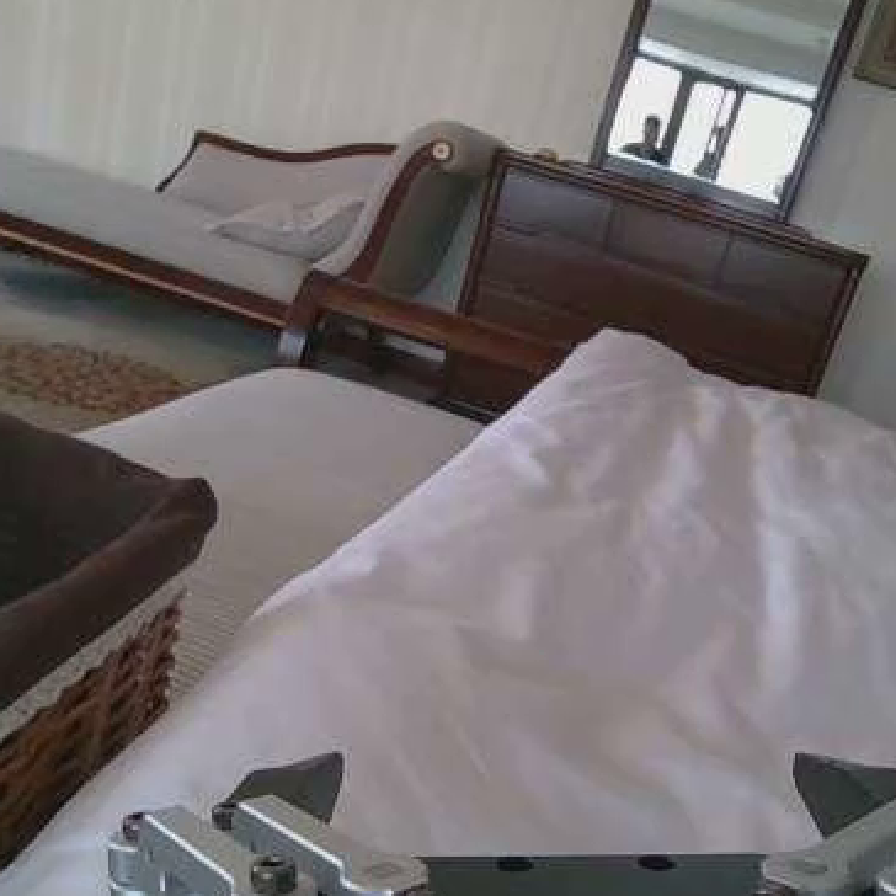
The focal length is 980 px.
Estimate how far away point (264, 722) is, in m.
0.344
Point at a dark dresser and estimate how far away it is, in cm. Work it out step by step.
Location: (584, 252)
Edge pixels: (478, 229), (838, 331)
Apparent span = sqrt((838 - 478)^2 + (331 - 229)^2) = 374 px
True span ≈ 112.9 cm
Distance from the camera = focal length * true span / apparent span = 980 * 112.9 / 374 = 295.8 cm
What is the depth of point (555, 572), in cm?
56.9
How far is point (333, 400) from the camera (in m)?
1.492
